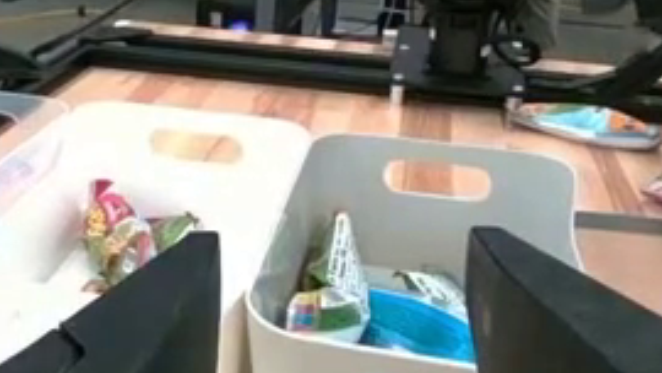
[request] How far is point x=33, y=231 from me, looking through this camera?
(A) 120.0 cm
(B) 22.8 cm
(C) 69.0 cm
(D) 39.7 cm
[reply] (D)
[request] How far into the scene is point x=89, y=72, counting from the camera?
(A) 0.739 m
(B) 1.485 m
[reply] (A)
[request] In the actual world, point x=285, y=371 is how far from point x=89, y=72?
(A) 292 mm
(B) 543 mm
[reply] (B)
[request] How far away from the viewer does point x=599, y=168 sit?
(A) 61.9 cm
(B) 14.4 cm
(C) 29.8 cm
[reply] (A)
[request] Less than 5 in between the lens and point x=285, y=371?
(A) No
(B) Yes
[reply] (A)
